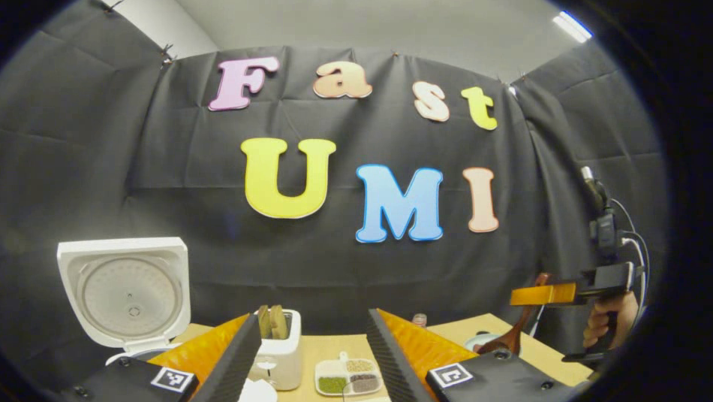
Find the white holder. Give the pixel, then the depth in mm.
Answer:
(279,353), 400 mm

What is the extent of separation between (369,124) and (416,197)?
1.256 feet

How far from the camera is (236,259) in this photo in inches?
30.65

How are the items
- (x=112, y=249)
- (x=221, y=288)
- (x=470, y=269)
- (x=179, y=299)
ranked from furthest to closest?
(x=470, y=269) > (x=221, y=288) > (x=179, y=299) > (x=112, y=249)

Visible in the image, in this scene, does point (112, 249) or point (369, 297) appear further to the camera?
point (369, 297)

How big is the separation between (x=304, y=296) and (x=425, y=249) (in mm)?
514

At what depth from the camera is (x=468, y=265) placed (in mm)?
942

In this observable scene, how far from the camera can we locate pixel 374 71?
3.216 feet

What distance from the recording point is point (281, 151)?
86.1 cm

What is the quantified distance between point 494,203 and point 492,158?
0.24 metres

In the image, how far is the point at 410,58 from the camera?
100.8 centimetres

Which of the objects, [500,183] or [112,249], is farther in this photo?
[500,183]

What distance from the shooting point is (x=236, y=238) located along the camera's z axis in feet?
2.58

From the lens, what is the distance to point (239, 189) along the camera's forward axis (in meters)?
0.81

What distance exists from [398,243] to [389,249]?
44mm

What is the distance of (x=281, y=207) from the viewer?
836mm

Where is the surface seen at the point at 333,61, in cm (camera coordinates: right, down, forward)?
(-7.1, -75.1, 96.3)

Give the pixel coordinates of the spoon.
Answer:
[511, 335]

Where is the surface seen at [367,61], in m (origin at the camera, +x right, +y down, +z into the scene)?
(0.091, -0.766, 0.985)
